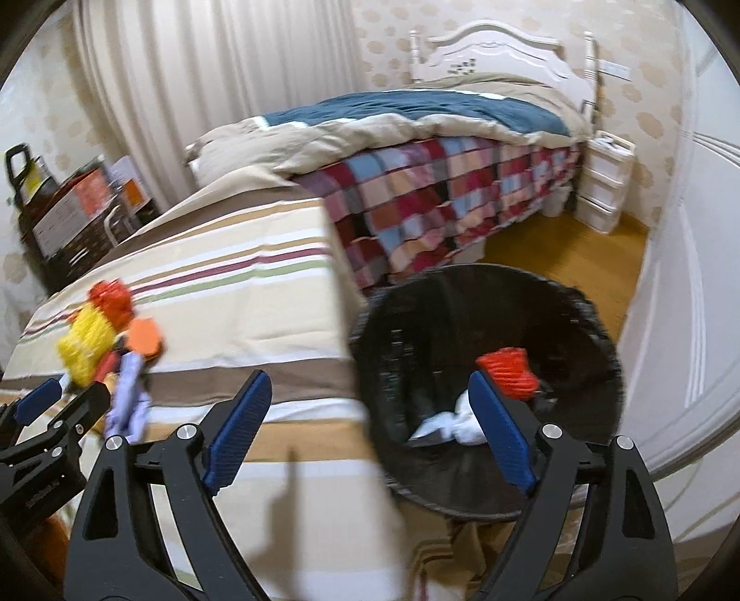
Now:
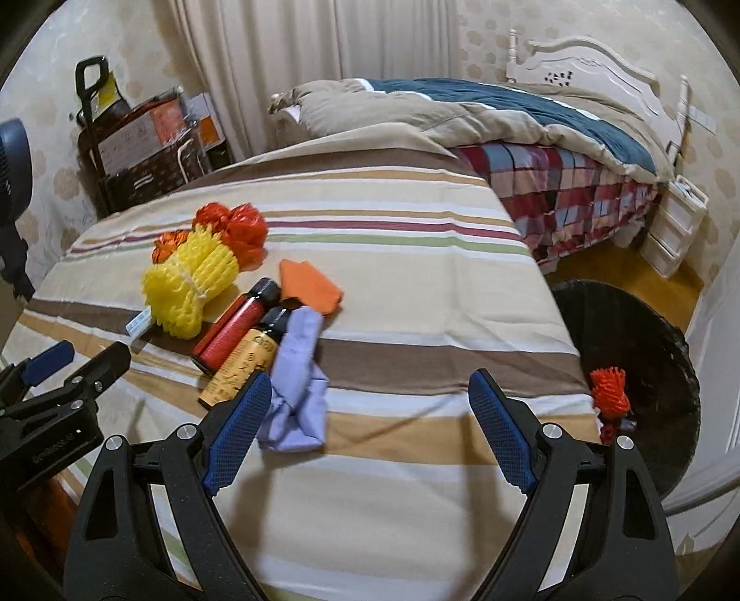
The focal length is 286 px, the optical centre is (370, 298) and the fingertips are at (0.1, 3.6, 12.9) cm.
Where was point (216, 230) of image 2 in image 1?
[98, 305]
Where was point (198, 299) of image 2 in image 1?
[88, 357]
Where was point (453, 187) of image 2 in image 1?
[277, 217]
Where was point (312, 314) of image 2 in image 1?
[135, 356]
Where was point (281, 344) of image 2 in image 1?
[119, 379]
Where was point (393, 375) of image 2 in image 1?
[183, 393]
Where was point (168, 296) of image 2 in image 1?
[70, 359]
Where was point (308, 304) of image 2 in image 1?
[135, 349]
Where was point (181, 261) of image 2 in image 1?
[75, 333]
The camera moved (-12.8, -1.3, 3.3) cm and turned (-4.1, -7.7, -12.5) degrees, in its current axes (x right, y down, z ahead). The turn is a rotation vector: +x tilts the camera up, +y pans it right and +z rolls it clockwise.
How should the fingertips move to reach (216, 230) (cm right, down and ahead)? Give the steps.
Match in image 1: (98, 305)
Lens distortion: too large to triangulate
Depth by eye ≈ 20.3 cm
Right of the camera ≈ -12.5 cm
Down from the camera ≈ -5.5 cm
From the fingertips = (right, down, depth) - fingertips = (-12.5, -5.5, 20.3) - (0.1, 3.6, 12.9) = (-12.6, -9.1, 7.4) cm
Would the fingertips close on that exact spot? no
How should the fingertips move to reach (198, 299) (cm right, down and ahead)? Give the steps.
Match in image 1: (88, 357)
Lens distortion: too large to triangulate
Depth by eye ≈ 16.0 cm
Right of the camera ≈ -11.1 cm
Down from the camera ≈ 0.1 cm
From the fingertips = (right, down, depth) - fingertips = (-11.1, 0.1, 16.0) - (0.1, 3.6, 12.9) = (-11.2, -3.5, 3.1) cm
Would the fingertips close on that exact spot? no
